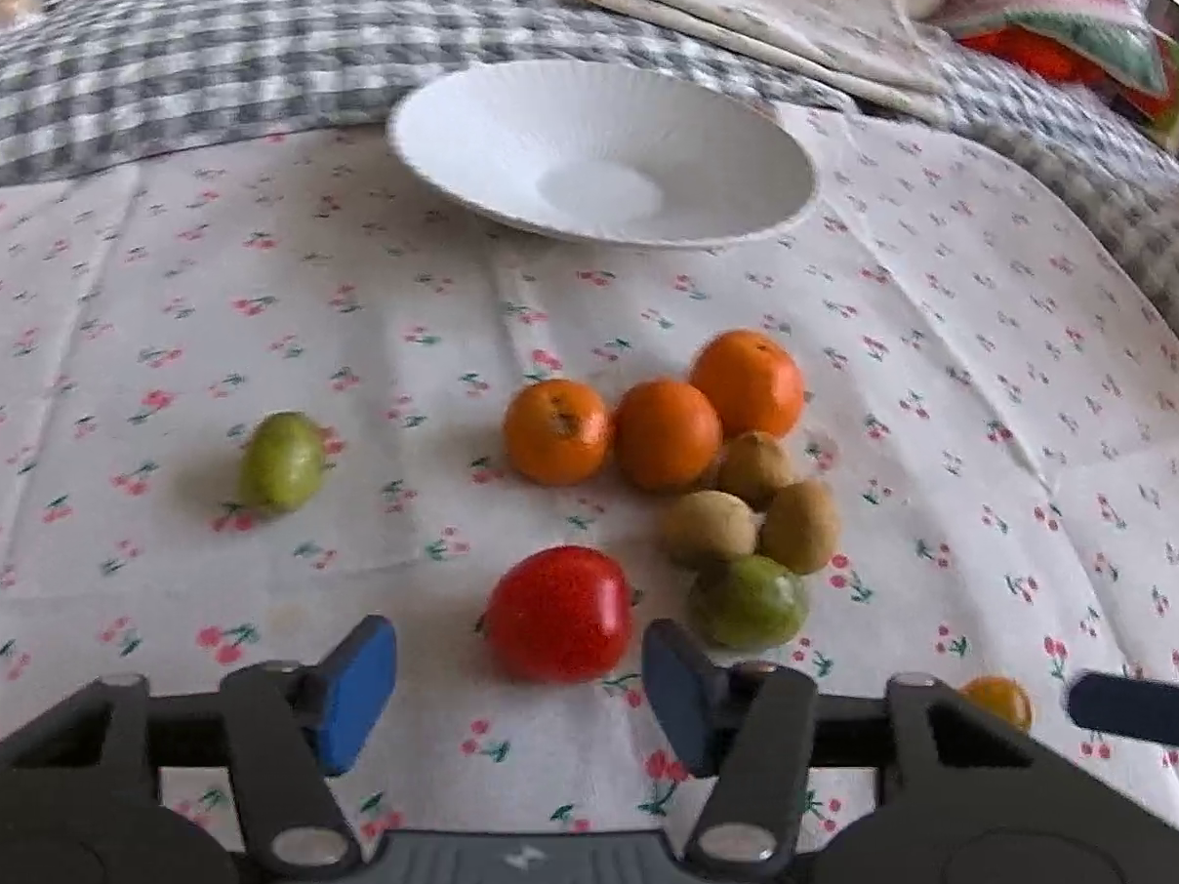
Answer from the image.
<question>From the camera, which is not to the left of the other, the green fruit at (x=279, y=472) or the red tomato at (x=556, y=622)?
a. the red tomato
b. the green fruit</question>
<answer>a. the red tomato</answer>
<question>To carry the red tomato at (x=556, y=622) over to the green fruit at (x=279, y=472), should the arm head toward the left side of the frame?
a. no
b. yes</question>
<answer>b. yes</answer>
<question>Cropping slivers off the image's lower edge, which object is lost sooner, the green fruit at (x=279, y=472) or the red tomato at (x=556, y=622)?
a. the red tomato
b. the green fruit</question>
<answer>a. the red tomato</answer>
